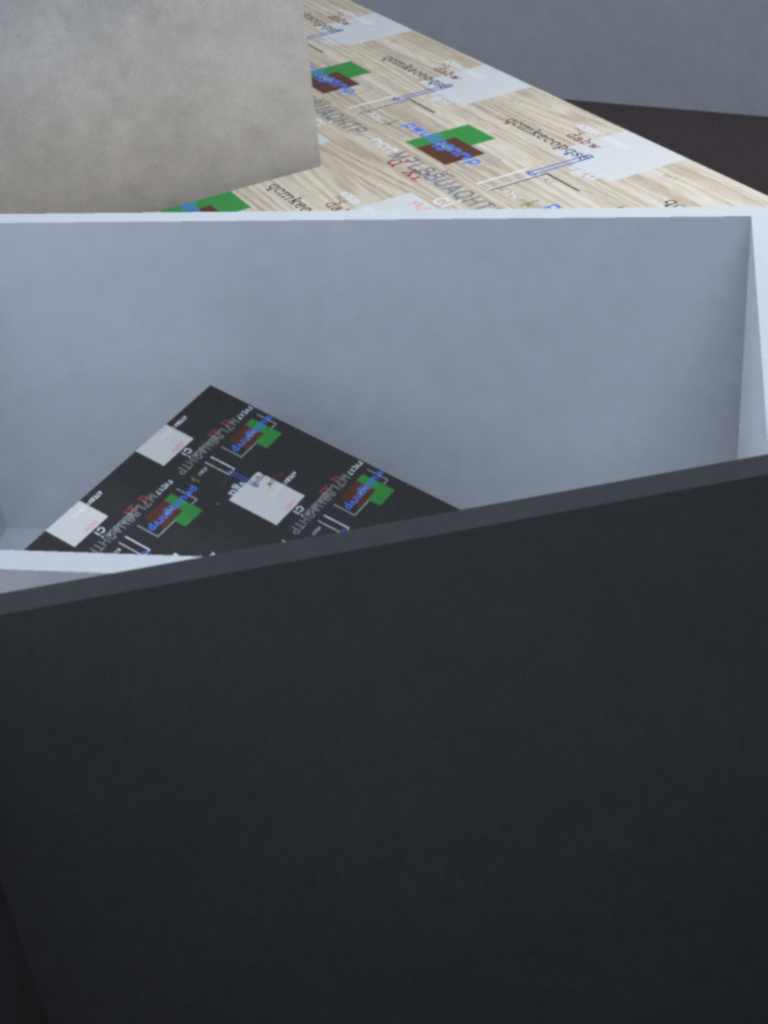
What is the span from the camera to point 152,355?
693 millimetres

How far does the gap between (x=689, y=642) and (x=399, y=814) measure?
0.089 meters

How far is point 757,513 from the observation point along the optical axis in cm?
36.7

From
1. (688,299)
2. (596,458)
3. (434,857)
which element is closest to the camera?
(434,857)

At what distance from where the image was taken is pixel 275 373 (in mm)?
688

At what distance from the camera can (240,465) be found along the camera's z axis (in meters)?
0.635

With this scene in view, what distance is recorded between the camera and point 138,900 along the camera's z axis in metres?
0.398

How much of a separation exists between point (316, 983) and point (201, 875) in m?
0.058

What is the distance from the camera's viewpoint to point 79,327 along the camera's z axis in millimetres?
691

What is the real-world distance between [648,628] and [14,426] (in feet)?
1.421

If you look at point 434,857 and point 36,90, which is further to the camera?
point 36,90

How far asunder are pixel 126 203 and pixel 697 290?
573mm

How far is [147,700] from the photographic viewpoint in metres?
0.362

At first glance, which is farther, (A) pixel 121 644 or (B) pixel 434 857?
(B) pixel 434 857

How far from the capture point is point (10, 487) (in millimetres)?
752

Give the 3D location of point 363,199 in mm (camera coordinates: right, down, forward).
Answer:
(-15, -226, 1089)

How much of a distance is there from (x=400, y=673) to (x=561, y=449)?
1.079 ft

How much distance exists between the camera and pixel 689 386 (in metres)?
0.656

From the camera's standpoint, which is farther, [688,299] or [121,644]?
[688,299]

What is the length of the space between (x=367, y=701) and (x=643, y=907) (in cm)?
12.3

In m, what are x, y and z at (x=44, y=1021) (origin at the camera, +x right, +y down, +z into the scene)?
(-0.093, 0.140, 0.412)

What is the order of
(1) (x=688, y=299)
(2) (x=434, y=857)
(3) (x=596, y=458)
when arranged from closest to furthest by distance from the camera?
(2) (x=434, y=857), (1) (x=688, y=299), (3) (x=596, y=458)

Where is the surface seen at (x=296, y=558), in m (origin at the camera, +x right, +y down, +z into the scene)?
(-0.020, 0.011, 0.349)
